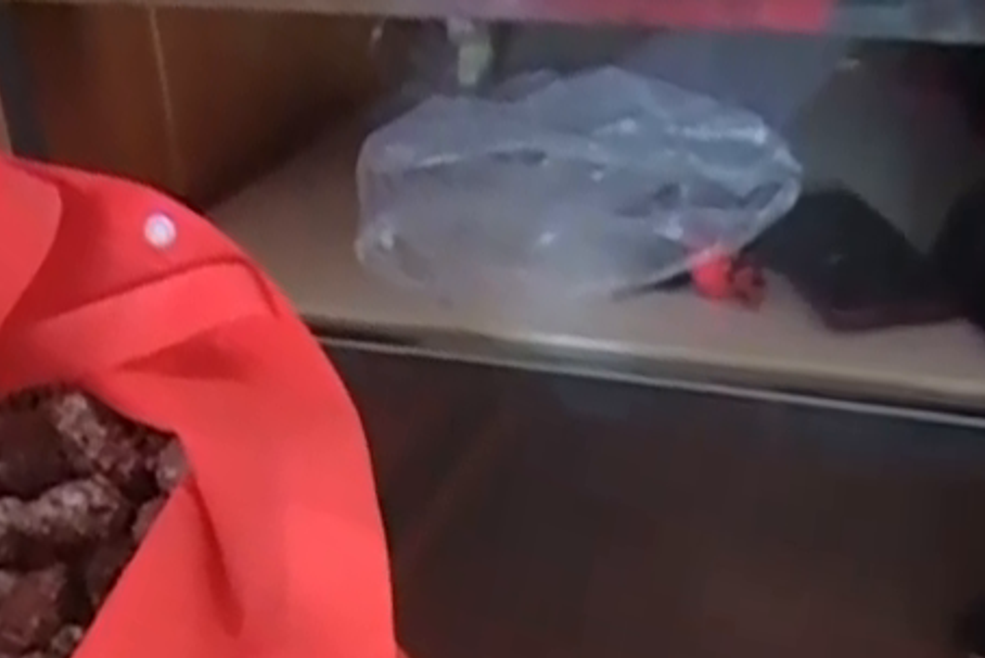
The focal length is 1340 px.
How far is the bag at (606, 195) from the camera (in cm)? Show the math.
Edge pixels: (355, 173), (802, 173)
Actual size ~ 23.2 cm
Apparent size = 802 - 355 = 447 px
Depth = focal length * actual size / apparent size = 1340 * 23.2 / 447 = 69.5 cm
